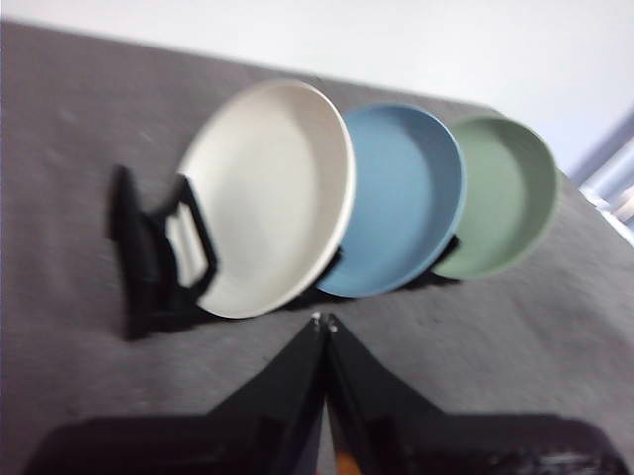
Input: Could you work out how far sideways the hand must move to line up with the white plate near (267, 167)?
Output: 5.2 centimetres left.
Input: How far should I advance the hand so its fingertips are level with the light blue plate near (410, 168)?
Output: 33.3 centimetres.
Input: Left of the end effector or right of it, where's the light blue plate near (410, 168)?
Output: Right.
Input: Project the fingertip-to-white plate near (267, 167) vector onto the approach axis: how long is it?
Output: 29.1 centimetres.
